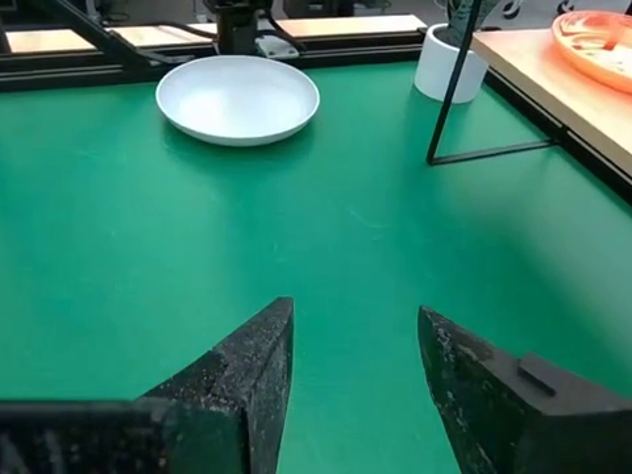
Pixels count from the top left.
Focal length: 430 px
Let me know the depth of the point at 88,120. A rough figure will do.
48 cm
Depth to the point at 229,395, please. A rough figure will do.
6 cm
depth of the point at 371,138
A rough figure will do.
51 cm
From the camera's point of view, is the point at 475,66 more than 92 cm away? Yes or no?
no
